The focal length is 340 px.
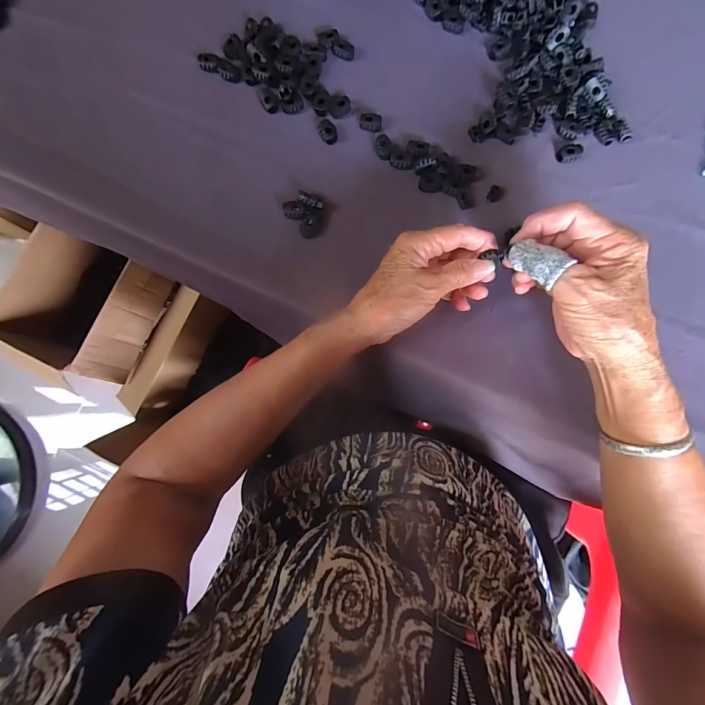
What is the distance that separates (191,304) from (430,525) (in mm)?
621

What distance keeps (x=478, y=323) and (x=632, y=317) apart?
4.66 inches

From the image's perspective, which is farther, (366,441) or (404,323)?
(366,441)

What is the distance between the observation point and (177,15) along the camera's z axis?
419mm

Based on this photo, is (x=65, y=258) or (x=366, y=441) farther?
(x=65, y=258)

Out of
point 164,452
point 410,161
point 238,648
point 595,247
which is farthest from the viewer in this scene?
point 410,161

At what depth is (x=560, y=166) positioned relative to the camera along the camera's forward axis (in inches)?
13.34

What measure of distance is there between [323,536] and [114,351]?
681mm

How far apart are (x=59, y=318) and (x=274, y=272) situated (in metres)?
0.738

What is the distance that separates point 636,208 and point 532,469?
0.289 m

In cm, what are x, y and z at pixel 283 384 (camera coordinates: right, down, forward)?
(-5.5, 2.6, 27.0)

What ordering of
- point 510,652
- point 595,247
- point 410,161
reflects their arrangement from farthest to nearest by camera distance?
point 410,161 > point 595,247 > point 510,652

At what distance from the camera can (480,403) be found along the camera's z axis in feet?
1.123

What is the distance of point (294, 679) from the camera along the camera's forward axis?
0.149 meters

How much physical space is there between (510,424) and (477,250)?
180 mm

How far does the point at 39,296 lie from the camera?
0.717m

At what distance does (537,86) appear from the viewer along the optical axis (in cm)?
34.3

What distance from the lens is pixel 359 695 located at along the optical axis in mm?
149

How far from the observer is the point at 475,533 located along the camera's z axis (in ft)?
0.861

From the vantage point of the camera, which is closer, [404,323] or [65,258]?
[404,323]

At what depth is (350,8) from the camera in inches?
14.65

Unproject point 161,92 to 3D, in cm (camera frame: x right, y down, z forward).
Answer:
(-21.3, -29.0, 37.8)

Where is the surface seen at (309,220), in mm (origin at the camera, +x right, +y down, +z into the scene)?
(-42, -129, 331)
